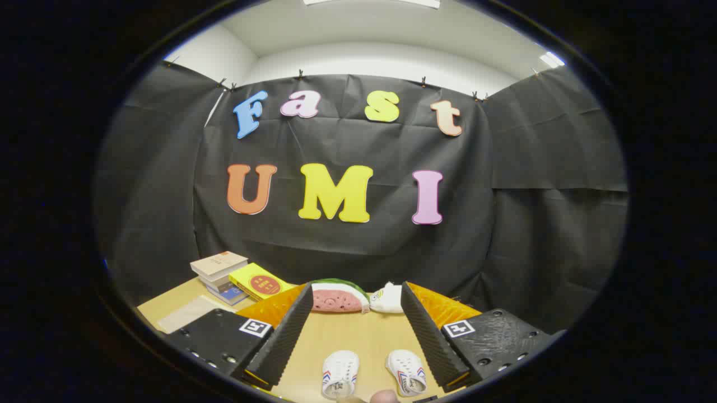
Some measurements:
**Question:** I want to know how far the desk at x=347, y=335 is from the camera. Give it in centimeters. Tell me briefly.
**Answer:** Looks like 43.3 cm.

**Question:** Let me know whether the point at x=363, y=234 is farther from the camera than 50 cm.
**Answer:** yes

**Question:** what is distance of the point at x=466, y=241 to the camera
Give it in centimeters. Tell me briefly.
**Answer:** Roughly 88.1 cm.

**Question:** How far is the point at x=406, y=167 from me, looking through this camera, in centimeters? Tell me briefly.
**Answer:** Maybe 90.8 cm.

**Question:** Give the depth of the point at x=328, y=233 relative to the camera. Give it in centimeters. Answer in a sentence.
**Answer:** Its depth is about 88.9 cm.

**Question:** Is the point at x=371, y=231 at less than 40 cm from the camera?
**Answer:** no

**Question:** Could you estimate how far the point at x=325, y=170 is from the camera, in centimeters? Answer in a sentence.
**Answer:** The camera is 89.7 cm from the point at x=325, y=170.

